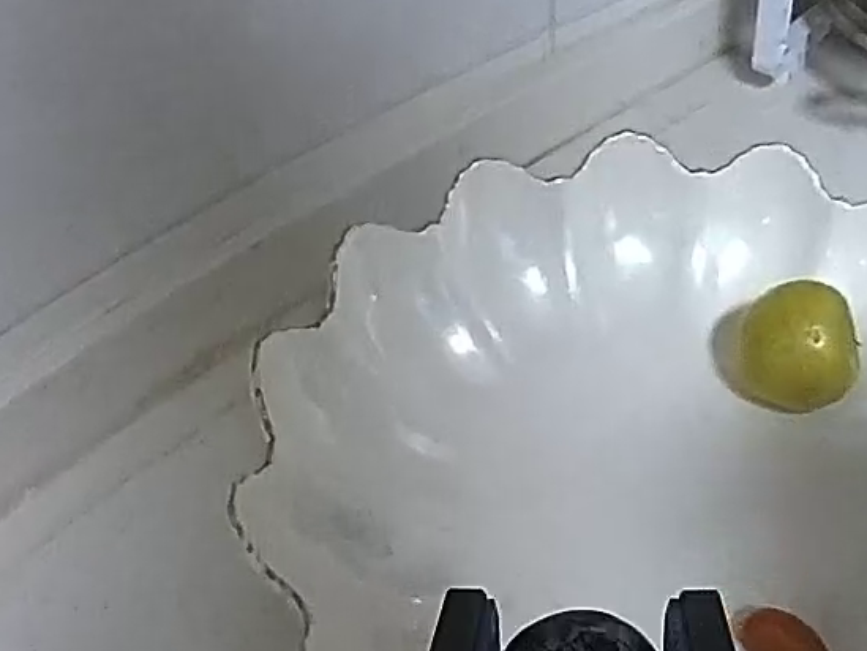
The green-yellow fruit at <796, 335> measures 0.044m across.
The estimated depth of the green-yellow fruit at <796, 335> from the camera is 0.343m.
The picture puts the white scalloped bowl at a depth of 0.364m.
